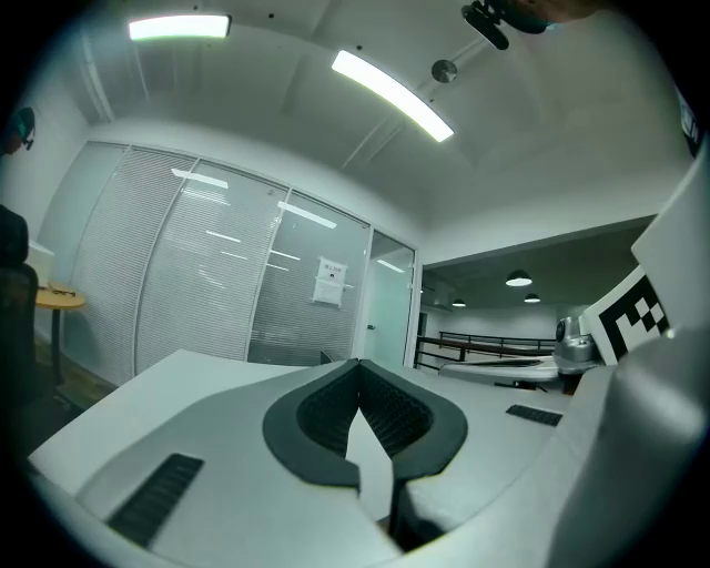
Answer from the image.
Q1. Give me the range from the camera to the spot at x=292, y=156. (Unit: centimetres)
A1. approx. 172 cm

Q2. Give me the range from the camera to the spot at x=229, y=201. (Unit: centimetres)
A2. approx. 134 cm

Q3. Give me the range from the camera to the spot at x=313, y=172. (Unit: centimetres)
A3. approx. 186 cm

Q4. Give me the range from the camera to the spot at x=225, y=340. (Unit: centimetres)
A4. approx. 124 cm

Q5. Give me the range from the camera to the spot at x=503, y=251. (Unit: centimetres)
A5. approx. 178 cm

Q6. Give me the range from the camera to the spot at x=381, y=254. (Unit: centimetres)
A6. approx. 242 cm

Q7. Has the spot at x=295, y=160 got more than 400 cm of space between it and the camera?
A7. no

Q8. How far is the spot at x=295, y=160 to the spot at x=292, y=156 (centimetres)?
A8. approx. 6 cm

